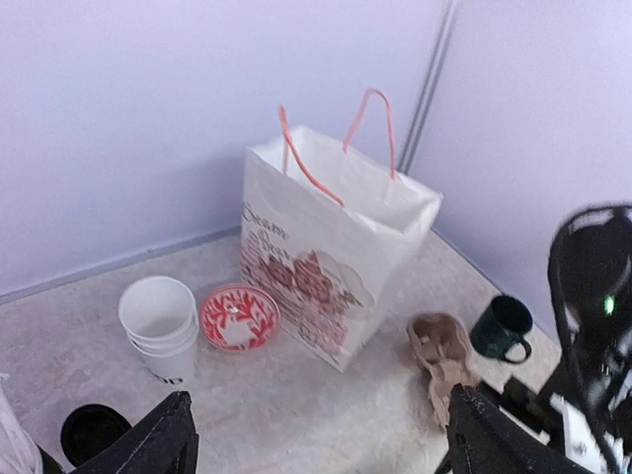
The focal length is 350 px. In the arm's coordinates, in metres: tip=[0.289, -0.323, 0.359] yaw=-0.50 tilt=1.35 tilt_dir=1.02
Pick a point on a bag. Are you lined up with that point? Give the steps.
Bag: at (331, 252)
Going straight down, the gripper lands: below the picture
Gap right in the picture ≈ 0.042 m
Gap up in the picture ≈ 0.240 m
Picture right, in the arm's axes = (cos(yaw), sin(yaw)) = (cos(-0.50), sin(-0.50)) = (0.878, -0.479)
Picture up, in the arm's axes = (-sin(yaw), cos(yaw)) = (0.479, 0.878)
Move = gap right * picture right + gap up * picture up = 0.042 * (0.878, -0.479) + 0.240 * (0.479, 0.878) = (0.152, 0.191) m
Target = tip + move = (0.289, -0.323) + (0.152, 0.191) = (0.441, -0.132) m
Length of the move = sqrt(0.152^2 + 0.191^2) = 0.244 m
Lined up (within 0.02 m)? 0.244 >= 0.02, so no
